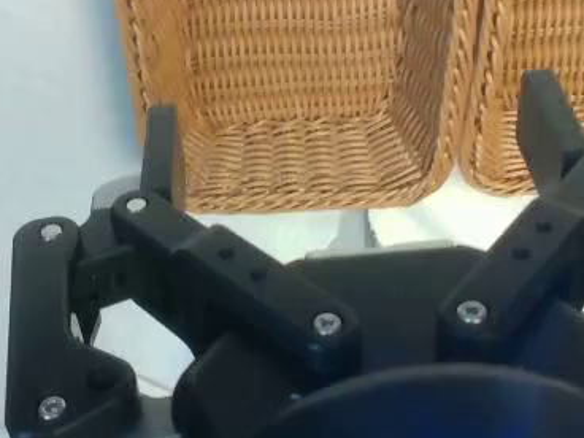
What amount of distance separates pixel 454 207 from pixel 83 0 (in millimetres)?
296

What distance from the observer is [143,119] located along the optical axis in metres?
0.585

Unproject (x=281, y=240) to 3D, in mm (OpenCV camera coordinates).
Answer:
(-8, 16, 732)

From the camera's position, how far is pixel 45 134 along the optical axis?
2.200ft

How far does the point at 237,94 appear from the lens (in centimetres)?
64.1

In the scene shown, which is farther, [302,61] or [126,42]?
[302,61]

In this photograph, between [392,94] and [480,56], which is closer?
[480,56]

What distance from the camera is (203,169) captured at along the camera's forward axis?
64.3 cm

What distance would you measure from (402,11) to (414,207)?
157 mm

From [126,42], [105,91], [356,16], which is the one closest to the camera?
[126,42]

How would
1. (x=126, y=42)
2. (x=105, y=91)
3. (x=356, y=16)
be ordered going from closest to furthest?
1. (x=126, y=42)
2. (x=356, y=16)
3. (x=105, y=91)

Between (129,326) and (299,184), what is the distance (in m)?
0.262

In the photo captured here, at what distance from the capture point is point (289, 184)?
25.05 inches

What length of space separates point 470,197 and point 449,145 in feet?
0.323

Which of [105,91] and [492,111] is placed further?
[105,91]

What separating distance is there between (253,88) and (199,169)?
64 mm

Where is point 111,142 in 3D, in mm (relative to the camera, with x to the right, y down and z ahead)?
(-128, -55, 679)

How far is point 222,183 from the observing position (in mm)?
638

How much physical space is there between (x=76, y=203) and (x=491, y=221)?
0.306 meters

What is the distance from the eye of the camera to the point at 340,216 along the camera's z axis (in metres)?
0.713

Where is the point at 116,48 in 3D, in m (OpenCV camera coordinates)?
(-0.114, -0.111, 0.623)

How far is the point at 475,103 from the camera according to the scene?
58.8 centimetres

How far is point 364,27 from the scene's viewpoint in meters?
0.609
